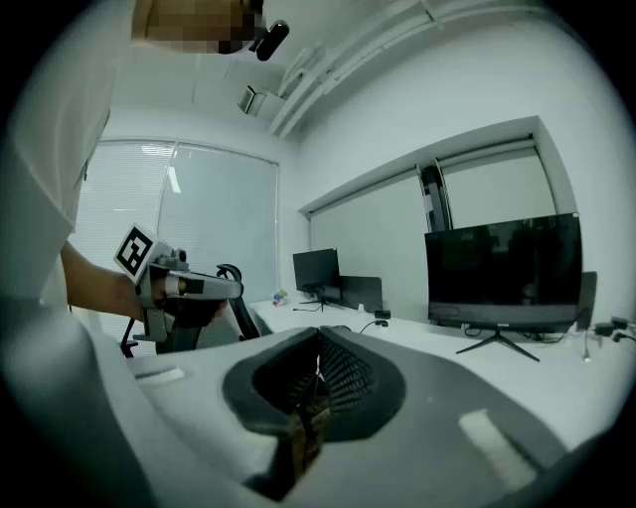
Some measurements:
In camera coordinates, the surface at x=354, y=310 has a depth of 42.5 inches.
The Euclidean distance from the surface at x=304, y=319 to the surface at x=369, y=178 measures 46.7 inches.
The camera is separated from the surface at x=258, y=226 by 61.8 inches.
The photo places the surface at x=304, y=319 at a depth of 37.0 inches.
A straight line from the surface at x=258, y=226 to the surface at x=294, y=178 would be 33.5 inches long.
Comparing how far the surface at x=294, y=178 and the surface at x=363, y=308 are from the camera, the farther is the surface at x=294, y=178.
